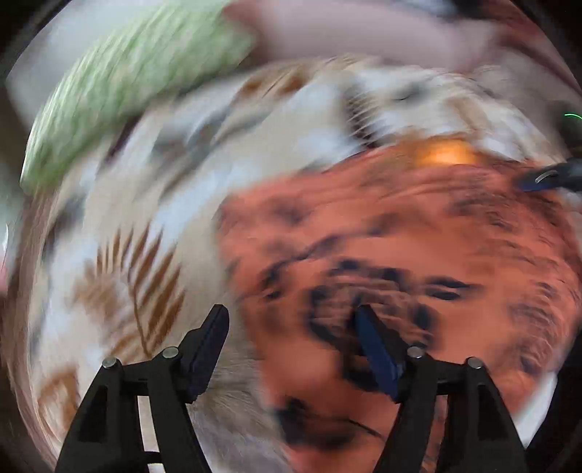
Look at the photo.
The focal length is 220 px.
Prompt: Give the depth of pixel (306, 307) relative to the camera. Give it in mm. Leave out the unit.
Response: 114

Prompt: Give the depth of pixel (355, 79) relative to the camera. Give it in mm. Leave out the unit.
Response: 294

Prompt: Give the depth of pixel (408, 155) relative to the camera. Give it in mm. Leave out the unit.
Response: 182

Prompt: Give the depth of pixel (178, 421) relative to the camera. Give it in mm. Leave out the unit.
Response: 41

